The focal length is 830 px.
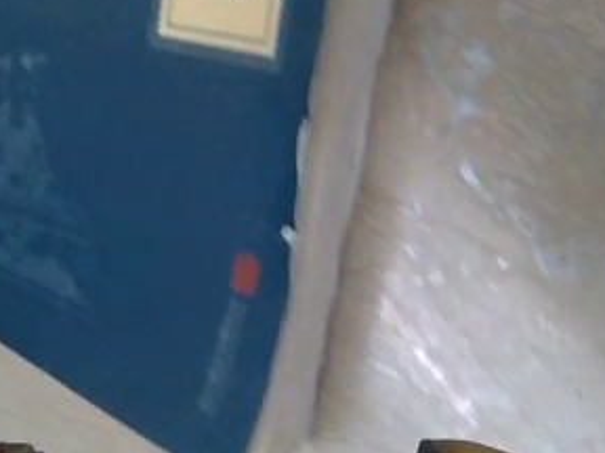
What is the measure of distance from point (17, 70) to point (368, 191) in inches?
3.50

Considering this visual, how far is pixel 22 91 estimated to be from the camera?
187mm

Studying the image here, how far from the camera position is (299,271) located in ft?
0.492

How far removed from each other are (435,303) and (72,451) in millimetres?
107

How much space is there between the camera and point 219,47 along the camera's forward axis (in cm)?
15.4

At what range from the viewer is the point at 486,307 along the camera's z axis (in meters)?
0.153

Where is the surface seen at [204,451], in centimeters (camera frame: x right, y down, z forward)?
(-1.8, 4.2, 15.5)

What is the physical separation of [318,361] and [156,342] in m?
0.032

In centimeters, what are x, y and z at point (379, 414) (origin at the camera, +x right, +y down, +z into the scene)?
(1.5, 3.7, 16.6)

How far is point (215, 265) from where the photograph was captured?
15.8 centimetres

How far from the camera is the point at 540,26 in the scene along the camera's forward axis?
0.144m

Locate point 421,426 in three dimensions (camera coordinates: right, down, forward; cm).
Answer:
(2.2, 3.8, 16.2)

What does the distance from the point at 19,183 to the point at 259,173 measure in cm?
7.1

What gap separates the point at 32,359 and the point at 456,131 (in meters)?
0.106

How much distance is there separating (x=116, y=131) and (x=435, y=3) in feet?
0.228

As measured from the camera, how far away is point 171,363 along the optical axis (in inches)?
6.42

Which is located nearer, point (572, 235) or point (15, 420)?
point (572, 235)

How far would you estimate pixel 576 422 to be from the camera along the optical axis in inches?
5.82

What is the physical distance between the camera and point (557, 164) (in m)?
0.145

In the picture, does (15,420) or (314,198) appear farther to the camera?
(15,420)

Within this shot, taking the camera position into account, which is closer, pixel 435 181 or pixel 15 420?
pixel 435 181
